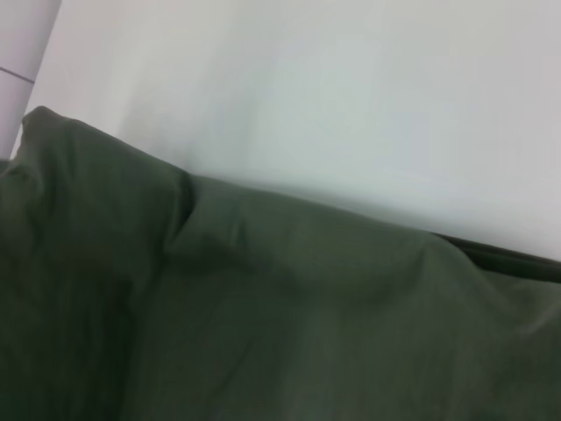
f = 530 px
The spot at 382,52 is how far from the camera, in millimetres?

313 millimetres

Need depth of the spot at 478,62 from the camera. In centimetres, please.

26.8 centimetres

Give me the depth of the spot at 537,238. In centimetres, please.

22.9 centimetres

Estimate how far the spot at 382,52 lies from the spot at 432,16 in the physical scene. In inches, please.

1.3 inches

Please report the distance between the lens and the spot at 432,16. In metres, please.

0.295 metres

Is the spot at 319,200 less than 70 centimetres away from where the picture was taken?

yes

